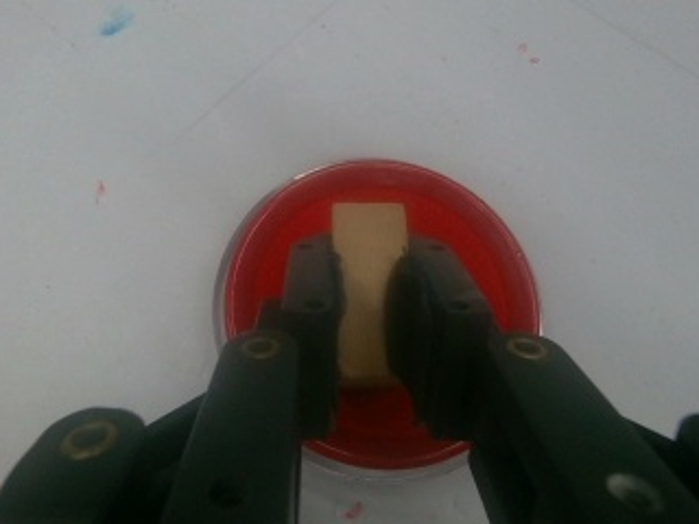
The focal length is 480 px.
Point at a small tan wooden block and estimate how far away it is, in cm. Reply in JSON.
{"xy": [368, 223], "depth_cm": 9.7}
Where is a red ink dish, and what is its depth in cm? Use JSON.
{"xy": [376, 442], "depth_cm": 10.3}
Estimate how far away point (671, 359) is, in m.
0.131
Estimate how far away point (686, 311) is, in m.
0.136
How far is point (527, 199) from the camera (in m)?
0.144
